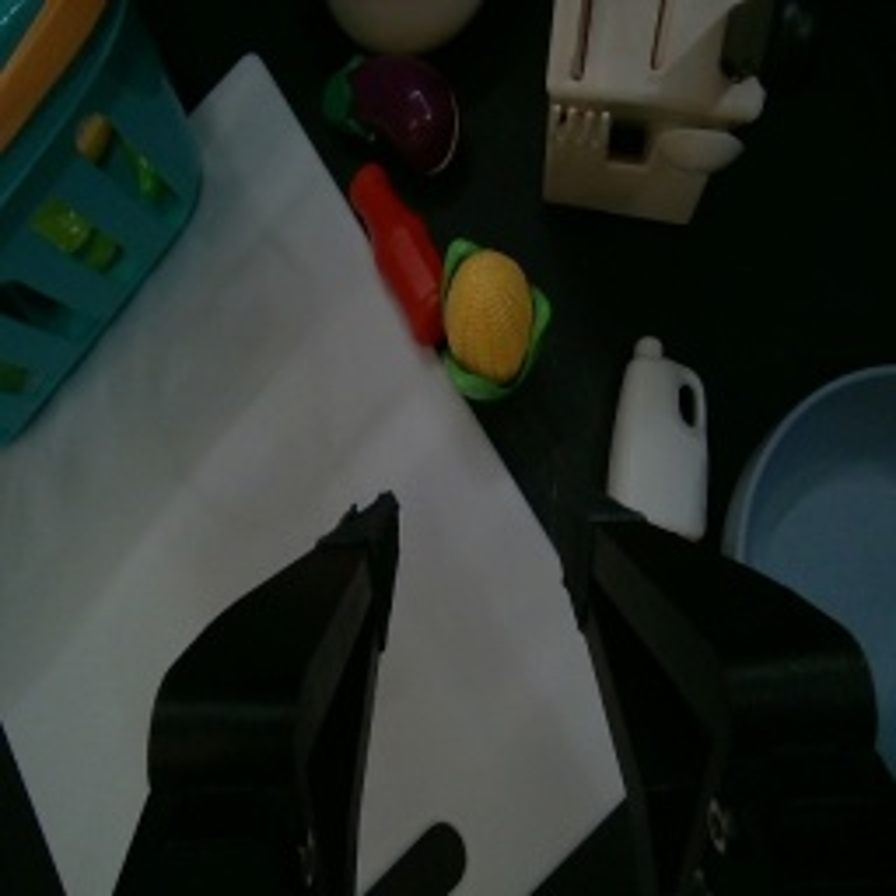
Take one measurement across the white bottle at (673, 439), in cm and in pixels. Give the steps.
Actual size: about 3.6 cm
Opposite edges: (614, 439), (705, 439)
Size in the image = 705 - 614 = 91 px
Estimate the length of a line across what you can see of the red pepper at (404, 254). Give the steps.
Actual size: about 2.6 cm
Opposite edges: (378, 268), (431, 241)
Size in the image = sqrt((431 - 378)^2 + (268 - 241)^2) = 59 px
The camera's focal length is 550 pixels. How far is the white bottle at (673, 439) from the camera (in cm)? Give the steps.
Distance from the camera = focal length * actual size / size in the image = 550 * 3.6 / 91 = 21.8 cm
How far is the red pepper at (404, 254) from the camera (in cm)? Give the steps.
Distance from the camera = focal length * actual size / size in the image = 550 * 2.6 / 59 = 24.2 cm
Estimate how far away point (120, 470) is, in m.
0.267
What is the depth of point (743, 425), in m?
0.229
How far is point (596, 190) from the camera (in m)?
0.228
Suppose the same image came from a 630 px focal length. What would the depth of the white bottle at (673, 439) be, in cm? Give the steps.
Distance from the camera = focal length * actual size / size in the image = 630 * 3.6 / 91 = 24.9 cm
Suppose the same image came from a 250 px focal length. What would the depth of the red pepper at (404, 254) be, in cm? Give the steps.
Distance from the camera = focal length * actual size / size in the image = 250 * 2.6 / 59 = 11.0 cm
